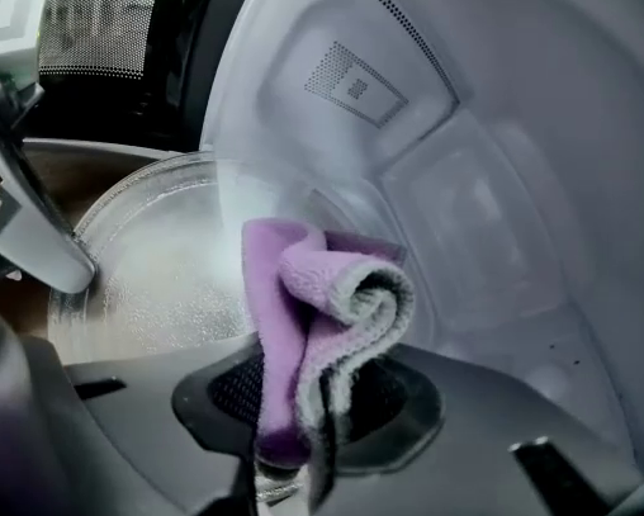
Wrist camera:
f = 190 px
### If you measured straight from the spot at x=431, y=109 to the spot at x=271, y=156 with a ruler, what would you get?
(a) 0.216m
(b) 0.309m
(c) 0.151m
a

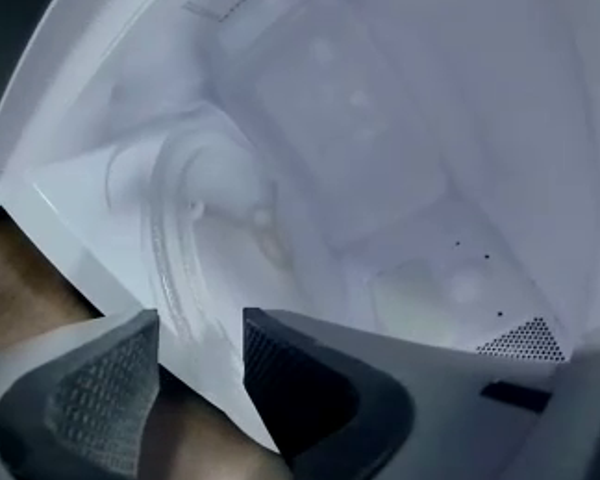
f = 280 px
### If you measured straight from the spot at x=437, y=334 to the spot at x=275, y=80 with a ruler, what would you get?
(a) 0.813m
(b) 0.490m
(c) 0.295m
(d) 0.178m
c

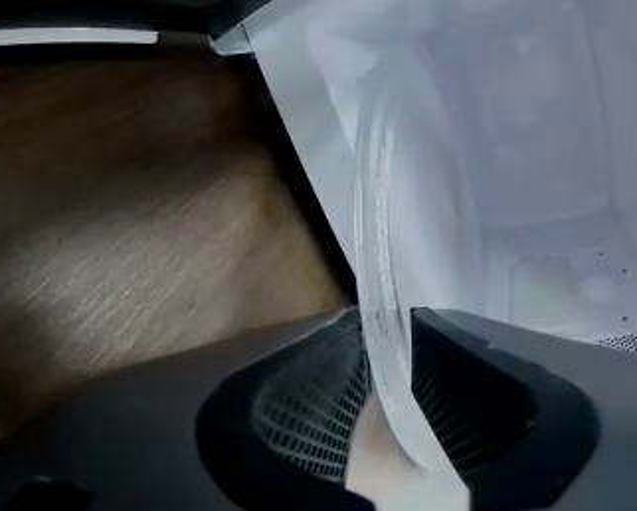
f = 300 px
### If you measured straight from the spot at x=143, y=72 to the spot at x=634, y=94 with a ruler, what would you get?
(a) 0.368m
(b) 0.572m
a

